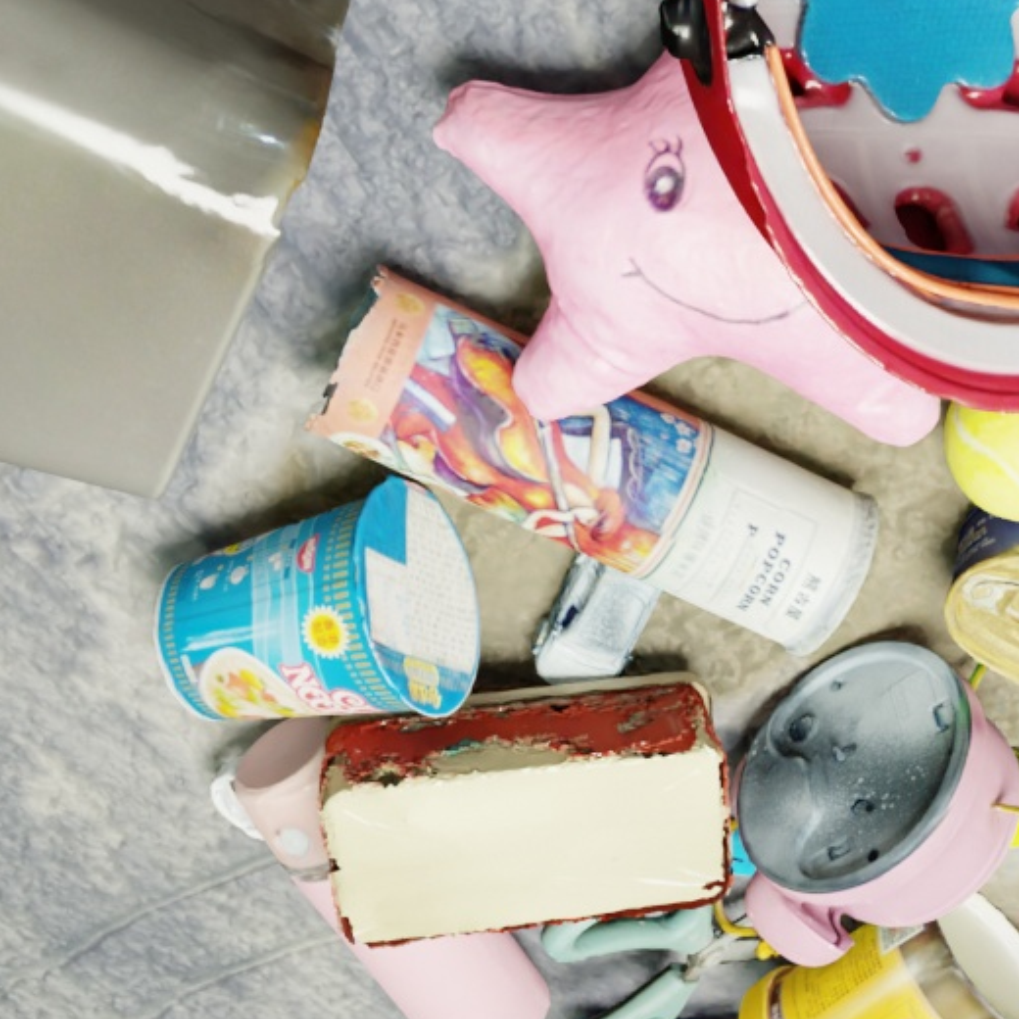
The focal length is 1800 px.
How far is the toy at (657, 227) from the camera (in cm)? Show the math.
Edges: (451, 94), (936, 424)
Actual span parallel to the image plane ≈ 20.1 cm
Span in the image = sqrt((936 - 451)^2 + (424 - 94)^2) = 587 px
Distance = focal length * actual span / span in the image = 1800 * 20.1 / 587 = 61.6 cm
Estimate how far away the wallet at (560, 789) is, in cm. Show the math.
Edges: (560, 687), (560, 921)
Actual span parallel to the image plane ≈ 10.6 cm
Span in the image = 921 - 687 = 234 px
Distance = focal length * actual span / span in the image = 1800 * 10.6 / 234 = 81.5 cm
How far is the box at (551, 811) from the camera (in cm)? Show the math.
Edges: (322, 832), (727, 785)
Actual span parallel to the image plane ≈ 17.0 cm
Span in the image = sqrt((727 - 322)^2 + (832 - 785)^2) = 408 px
Distance = focal length * actual span / span in the image = 1800 * 17.0 / 408 = 75.0 cm
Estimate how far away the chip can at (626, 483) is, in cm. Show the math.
Edges: (344, 345), (859, 595)
Actual span parallel to the image plane ≈ 22.1 cm
Span in the image = sqrt((859 - 344)^2 + (595 - 345)^2) = 572 px
Distance = focal length * actual span / span in the image = 1800 * 22.1 / 572 = 69.5 cm
